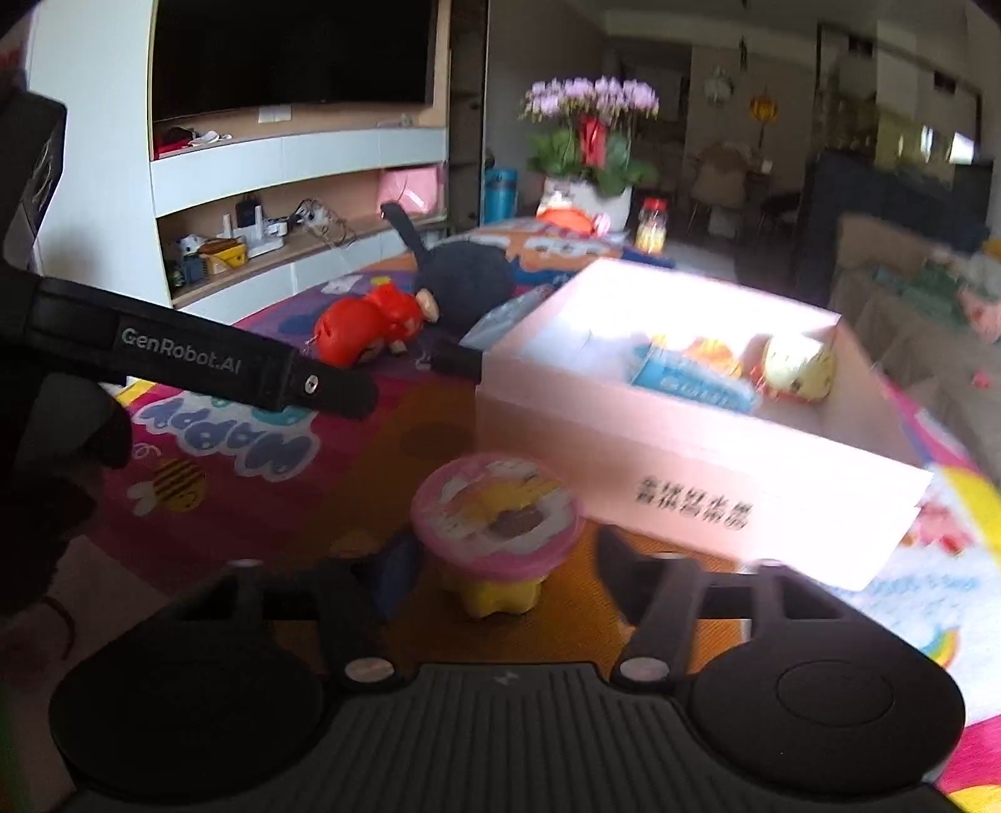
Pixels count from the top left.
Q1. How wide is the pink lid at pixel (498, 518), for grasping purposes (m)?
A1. 0.049 m

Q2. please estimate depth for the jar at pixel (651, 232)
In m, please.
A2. 1.174 m

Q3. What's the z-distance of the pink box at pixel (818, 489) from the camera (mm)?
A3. 148 mm

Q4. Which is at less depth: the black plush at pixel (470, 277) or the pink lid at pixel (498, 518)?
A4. the pink lid

